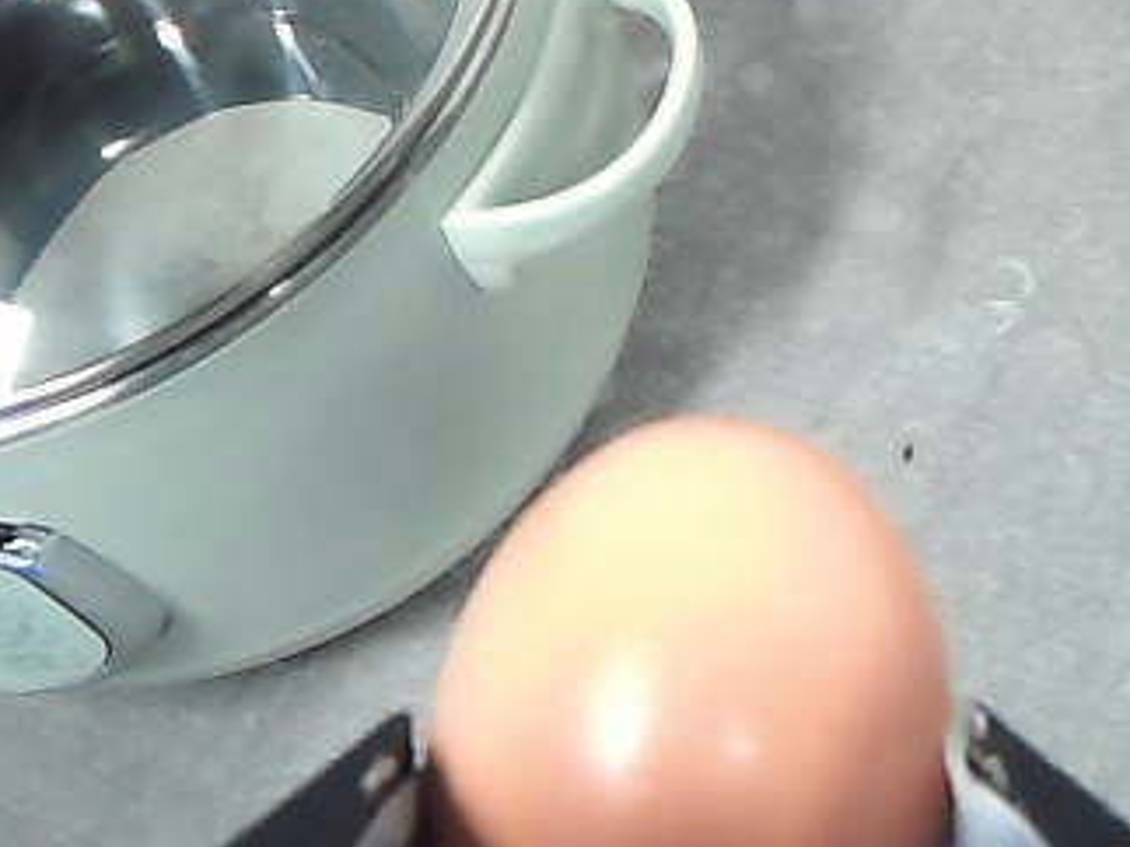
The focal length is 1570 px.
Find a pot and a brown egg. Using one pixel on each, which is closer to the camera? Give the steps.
Pot: at (96, 236), depth ~ 43.0 cm
Brown egg: at (687, 824), depth ~ 10.6 cm
Depths: 10.6 < 43.0
Closer: brown egg
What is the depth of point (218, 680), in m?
0.40
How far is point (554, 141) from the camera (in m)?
0.32
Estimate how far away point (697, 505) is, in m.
0.12
